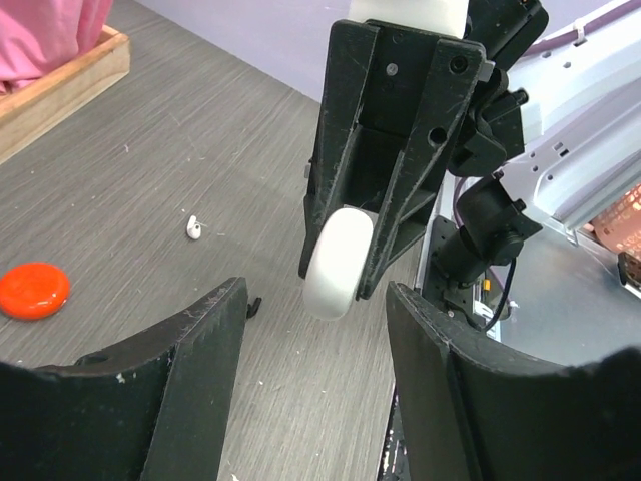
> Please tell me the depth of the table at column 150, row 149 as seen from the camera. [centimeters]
48.1 cm
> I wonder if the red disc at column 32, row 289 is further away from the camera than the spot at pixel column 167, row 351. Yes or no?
yes
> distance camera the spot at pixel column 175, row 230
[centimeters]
42.2 cm
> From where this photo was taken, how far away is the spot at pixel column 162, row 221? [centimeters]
42.3 cm
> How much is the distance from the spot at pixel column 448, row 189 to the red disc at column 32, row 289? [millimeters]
600 mm
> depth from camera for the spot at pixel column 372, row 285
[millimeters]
170 mm
